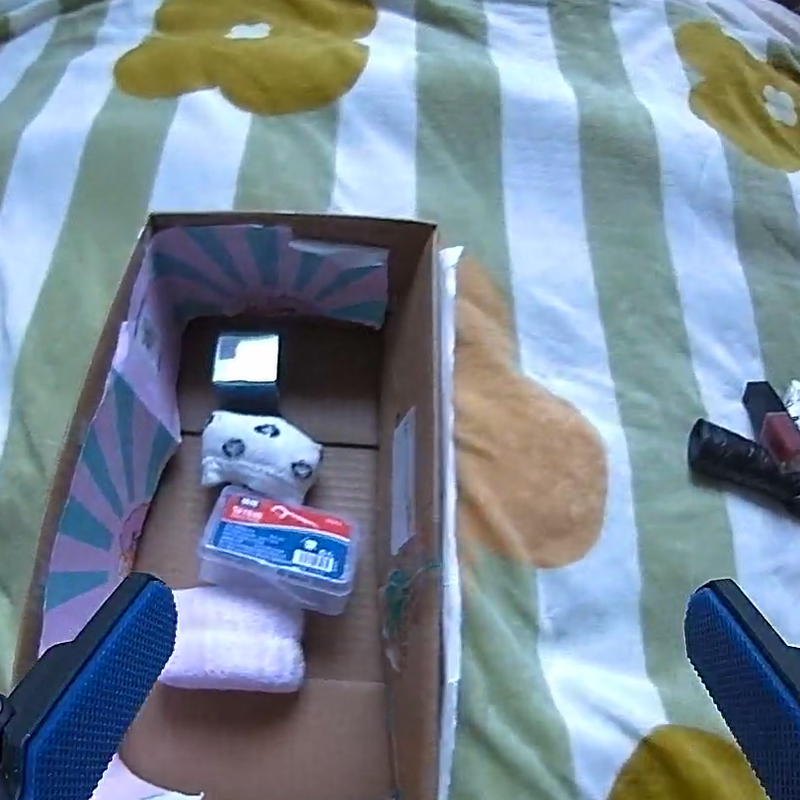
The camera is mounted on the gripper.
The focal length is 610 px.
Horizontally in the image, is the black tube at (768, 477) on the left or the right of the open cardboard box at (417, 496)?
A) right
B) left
A
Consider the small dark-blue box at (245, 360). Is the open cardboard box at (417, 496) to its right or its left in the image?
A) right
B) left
A
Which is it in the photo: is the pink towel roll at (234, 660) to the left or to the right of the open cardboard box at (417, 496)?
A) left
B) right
A
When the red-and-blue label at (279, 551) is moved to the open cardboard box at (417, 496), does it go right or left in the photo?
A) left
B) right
B
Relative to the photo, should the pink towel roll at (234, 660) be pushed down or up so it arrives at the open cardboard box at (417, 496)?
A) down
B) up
B
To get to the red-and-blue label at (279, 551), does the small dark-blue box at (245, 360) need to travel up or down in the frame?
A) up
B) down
B
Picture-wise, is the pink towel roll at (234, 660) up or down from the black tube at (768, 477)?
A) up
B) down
B
